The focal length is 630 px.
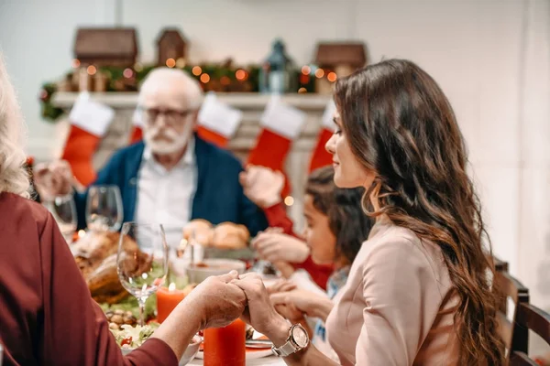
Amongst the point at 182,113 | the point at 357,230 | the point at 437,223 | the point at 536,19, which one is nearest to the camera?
the point at 437,223

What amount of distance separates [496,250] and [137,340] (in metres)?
3.61

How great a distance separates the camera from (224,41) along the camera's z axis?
14.0 feet

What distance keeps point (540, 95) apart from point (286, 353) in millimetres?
3523

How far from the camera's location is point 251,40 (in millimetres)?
4277

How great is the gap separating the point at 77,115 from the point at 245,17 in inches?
50.6

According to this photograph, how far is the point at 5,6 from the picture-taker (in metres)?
4.32

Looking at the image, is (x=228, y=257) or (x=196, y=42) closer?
(x=228, y=257)

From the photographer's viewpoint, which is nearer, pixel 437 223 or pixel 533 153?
pixel 437 223

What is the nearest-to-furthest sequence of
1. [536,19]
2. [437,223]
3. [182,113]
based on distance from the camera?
[437,223]
[182,113]
[536,19]

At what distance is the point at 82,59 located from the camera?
420cm

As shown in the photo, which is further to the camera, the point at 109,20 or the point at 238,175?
the point at 109,20

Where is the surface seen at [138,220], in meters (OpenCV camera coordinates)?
(-0.66, 0.18, 3.07)

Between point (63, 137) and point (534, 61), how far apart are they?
319cm

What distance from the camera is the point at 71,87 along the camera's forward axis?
13.8ft

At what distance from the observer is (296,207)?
428cm

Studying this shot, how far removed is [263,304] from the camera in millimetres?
1137

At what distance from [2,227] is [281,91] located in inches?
130

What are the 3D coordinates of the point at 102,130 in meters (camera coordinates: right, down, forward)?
(-1.13, -0.35, 4.16)

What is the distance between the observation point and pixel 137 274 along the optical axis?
121 centimetres

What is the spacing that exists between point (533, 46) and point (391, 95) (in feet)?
10.9

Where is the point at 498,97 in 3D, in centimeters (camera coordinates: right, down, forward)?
(148, -57, 421)

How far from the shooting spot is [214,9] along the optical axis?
14.0 feet
